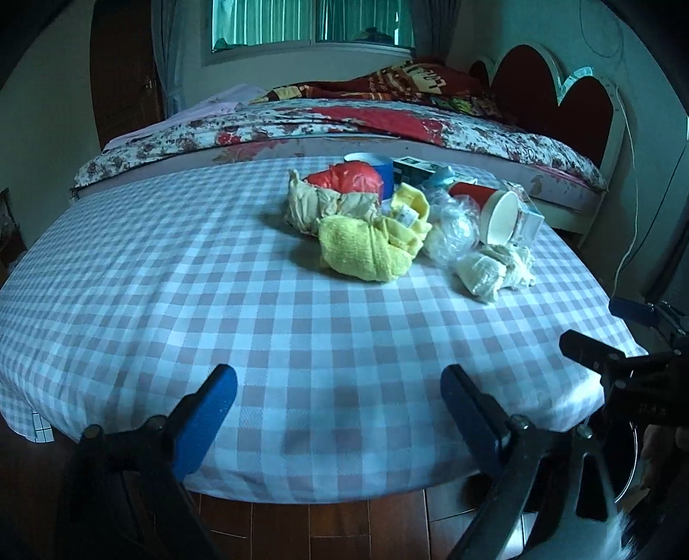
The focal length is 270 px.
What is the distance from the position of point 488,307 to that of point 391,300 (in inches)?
3.50

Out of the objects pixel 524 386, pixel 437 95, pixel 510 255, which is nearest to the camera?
pixel 524 386

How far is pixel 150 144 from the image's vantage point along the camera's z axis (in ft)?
1.57

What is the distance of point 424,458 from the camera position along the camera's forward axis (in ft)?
0.41

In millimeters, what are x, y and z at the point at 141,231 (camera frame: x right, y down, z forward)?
(-284, -91, 298)

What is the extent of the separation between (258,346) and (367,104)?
0.92 metres

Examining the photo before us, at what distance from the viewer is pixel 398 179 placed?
15.04 inches

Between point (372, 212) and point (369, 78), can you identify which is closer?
point (372, 212)

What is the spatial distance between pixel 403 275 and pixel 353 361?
0.295ft

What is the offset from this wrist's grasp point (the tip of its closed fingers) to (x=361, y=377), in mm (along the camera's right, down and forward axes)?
(16, 19, 31)

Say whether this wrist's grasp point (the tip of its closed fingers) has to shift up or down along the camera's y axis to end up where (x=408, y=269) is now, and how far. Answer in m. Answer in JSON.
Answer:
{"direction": "up", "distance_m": 0.056}

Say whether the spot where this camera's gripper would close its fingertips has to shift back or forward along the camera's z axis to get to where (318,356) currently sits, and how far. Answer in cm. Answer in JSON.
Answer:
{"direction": "forward", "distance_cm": 4.3}

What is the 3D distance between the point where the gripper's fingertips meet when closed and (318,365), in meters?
0.04

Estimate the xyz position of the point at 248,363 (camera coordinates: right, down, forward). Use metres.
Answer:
(-0.060, 0.048, 0.168)

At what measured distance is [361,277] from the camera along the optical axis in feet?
0.72

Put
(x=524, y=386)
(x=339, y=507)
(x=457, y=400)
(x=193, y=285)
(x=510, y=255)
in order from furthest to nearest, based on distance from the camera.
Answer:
(x=339, y=507)
(x=193, y=285)
(x=510, y=255)
(x=524, y=386)
(x=457, y=400)

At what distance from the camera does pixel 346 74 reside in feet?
4.54

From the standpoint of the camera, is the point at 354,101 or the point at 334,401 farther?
the point at 354,101

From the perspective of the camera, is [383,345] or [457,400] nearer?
[457,400]

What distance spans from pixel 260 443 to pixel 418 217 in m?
0.21

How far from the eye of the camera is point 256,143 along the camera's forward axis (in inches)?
20.14

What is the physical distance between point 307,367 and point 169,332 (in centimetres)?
11.9

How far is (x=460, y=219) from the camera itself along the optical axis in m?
0.22

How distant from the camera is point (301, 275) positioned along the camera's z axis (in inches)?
9.12

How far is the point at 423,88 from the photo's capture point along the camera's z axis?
1015 mm

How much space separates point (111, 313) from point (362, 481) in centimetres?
26.4

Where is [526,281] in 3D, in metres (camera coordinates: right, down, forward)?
(0.180, -0.012, 0.202)
